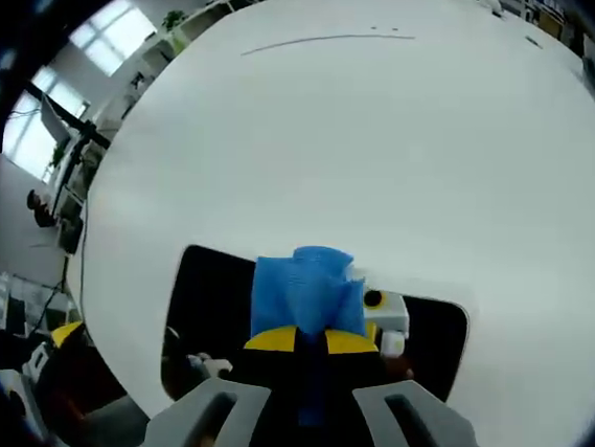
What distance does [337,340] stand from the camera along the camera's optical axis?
8.7cm

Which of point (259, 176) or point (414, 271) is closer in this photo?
point (414, 271)

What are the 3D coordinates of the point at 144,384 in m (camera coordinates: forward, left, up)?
(0.158, 0.181, -0.187)

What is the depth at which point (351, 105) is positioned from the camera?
18.4 cm

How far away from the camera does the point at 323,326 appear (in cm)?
10.2

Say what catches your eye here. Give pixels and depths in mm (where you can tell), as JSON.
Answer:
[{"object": "cloth", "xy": [301, 287], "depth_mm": 109}, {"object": "dark mirror", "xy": [209, 297]}]

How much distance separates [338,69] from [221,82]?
19.5 centimetres

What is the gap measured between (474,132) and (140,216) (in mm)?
386

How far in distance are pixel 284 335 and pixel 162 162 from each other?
0.938ft

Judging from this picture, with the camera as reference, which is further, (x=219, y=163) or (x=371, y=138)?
(x=219, y=163)

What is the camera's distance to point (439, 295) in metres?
0.113

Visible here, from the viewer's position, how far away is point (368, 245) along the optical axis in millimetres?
140

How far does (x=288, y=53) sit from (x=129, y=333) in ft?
1.445

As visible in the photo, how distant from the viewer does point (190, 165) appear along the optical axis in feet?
0.757

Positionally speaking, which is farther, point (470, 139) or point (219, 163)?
point (219, 163)

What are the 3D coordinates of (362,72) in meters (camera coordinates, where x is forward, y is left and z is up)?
(0.198, -0.072, 0.170)

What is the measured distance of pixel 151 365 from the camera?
163 millimetres

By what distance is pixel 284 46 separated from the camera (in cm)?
27.4
